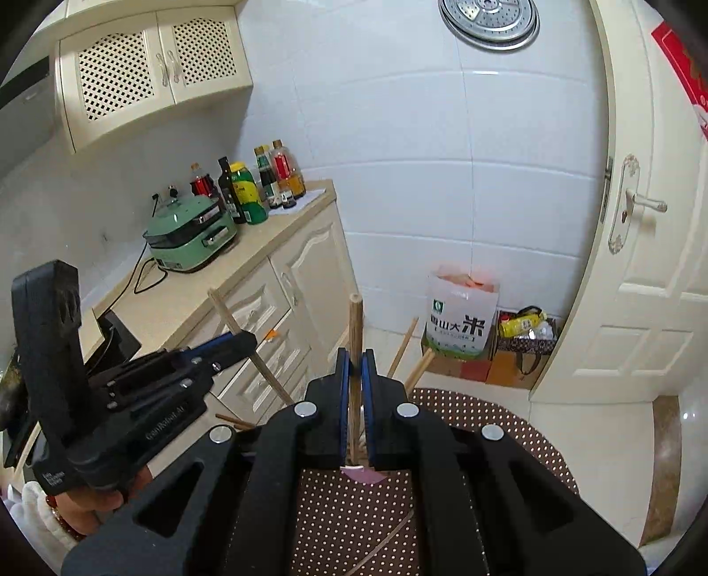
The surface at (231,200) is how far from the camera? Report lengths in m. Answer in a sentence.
The estimated depth of the surface at (231,200) from the camera is 0.888 m.
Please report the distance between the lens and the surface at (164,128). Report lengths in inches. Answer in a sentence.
The surface at (164,128) lies at roughly 30.9 in from the camera.
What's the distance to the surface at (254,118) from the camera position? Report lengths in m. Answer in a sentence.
The distance from the camera to the surface at (254,118) is 0.933 m.
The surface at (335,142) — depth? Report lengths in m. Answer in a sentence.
From the lens, the surface at (335,142) is about 0.878 m away.
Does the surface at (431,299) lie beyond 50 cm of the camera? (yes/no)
Yes
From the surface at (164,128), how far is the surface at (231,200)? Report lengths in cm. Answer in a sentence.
The vector from the surface at (164,128) to the surface at (231,200) has a length of 50.3 cm.
